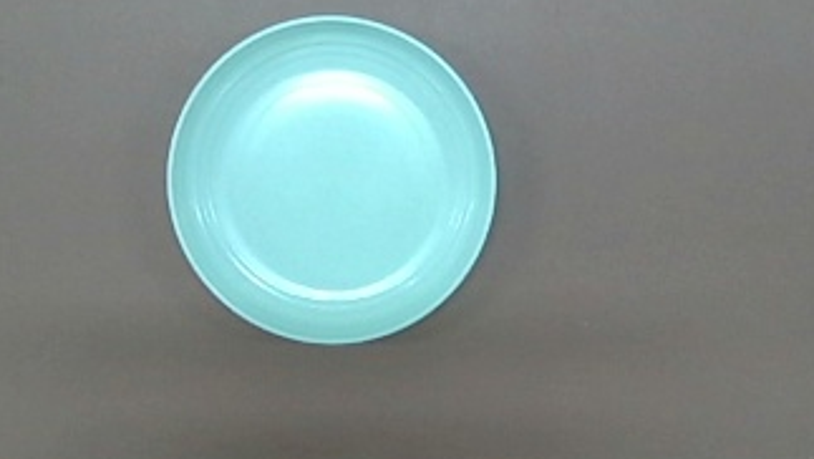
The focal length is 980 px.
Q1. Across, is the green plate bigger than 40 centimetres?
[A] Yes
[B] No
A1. B

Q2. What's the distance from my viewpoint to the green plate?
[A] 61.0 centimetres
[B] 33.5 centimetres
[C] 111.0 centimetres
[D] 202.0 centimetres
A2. A

